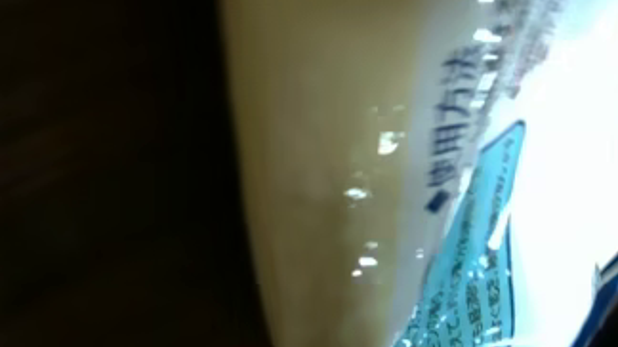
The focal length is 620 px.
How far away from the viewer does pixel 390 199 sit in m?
0.082

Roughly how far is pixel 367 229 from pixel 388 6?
0.096ft

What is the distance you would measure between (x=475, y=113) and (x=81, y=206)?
0.051 meters

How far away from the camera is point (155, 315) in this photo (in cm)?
8.2

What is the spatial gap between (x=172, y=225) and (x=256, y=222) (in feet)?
0.034

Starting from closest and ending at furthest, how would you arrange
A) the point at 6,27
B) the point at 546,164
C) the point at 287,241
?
1. the point at 6,27
2. the point at 287,241
3. the point at 546,164

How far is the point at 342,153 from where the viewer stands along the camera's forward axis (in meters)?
0.076

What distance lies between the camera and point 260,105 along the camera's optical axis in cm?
7.1

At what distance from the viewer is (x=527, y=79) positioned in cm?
8.8

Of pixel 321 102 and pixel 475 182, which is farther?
pixel 475 182

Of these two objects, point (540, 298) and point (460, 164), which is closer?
point (460, 164)

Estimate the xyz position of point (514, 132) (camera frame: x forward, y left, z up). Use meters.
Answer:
(0.092, -0.031, 0.006)

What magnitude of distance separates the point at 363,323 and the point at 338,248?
13 mm

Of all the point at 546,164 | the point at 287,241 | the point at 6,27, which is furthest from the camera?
the point at 546,164

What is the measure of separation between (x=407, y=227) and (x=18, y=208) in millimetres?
49

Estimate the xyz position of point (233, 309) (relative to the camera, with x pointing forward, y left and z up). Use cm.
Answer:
(9.4, 1.1, -2.1)

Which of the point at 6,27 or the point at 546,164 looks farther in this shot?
the point at 546,164

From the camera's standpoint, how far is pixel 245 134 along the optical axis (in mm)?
73

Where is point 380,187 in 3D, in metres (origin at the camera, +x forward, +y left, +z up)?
(0.081, -0.009, -0.002)

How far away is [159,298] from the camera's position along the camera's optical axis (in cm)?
8.1

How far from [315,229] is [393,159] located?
0.014 metres

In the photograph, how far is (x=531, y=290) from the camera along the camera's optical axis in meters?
0.114

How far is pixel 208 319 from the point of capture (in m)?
0.091
